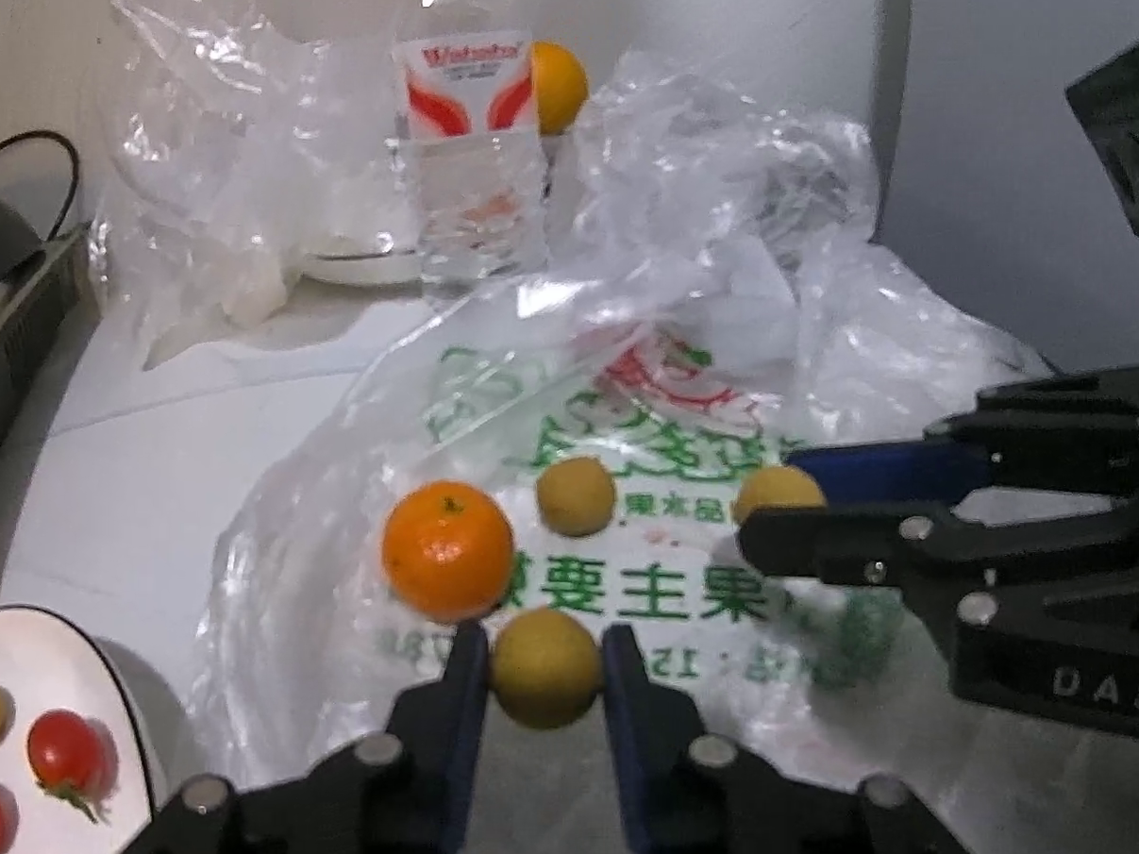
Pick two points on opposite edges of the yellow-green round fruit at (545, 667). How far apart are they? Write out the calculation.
Physical size ≈ 2.5 cm
Opposite edges: (543, 608), (549, 728)
Size in pixels = sqrt((549 - 543)^2 + (728 - 608)^2) = 120 px
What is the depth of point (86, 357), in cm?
32.6
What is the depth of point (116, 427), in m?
0.259
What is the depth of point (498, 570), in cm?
16.3
